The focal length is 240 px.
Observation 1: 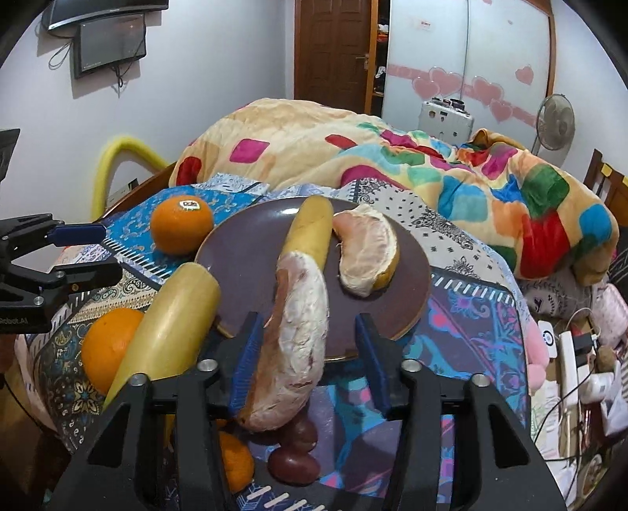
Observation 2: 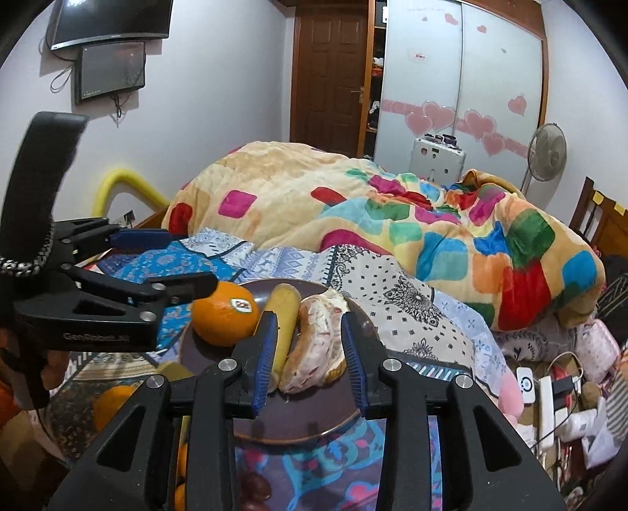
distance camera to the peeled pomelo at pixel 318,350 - 18.6 centimetres
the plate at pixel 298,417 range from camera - 16.8 centimetres
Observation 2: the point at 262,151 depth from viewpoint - 74.1 centimetres
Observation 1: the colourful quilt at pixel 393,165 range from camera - 50.0 centimetres
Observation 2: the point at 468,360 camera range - 21.7 centimetres
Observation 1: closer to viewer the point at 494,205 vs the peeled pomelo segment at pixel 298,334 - The peeled pomelo segment at pixel 298,334
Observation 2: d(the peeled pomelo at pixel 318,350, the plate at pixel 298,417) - 6.0 centimetres
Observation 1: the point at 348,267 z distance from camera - 19.0 centimetres
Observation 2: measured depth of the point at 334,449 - 15.3 centimetres
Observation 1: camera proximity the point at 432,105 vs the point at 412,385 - The point at 412,385
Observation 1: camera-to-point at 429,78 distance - 128.3 centimetres
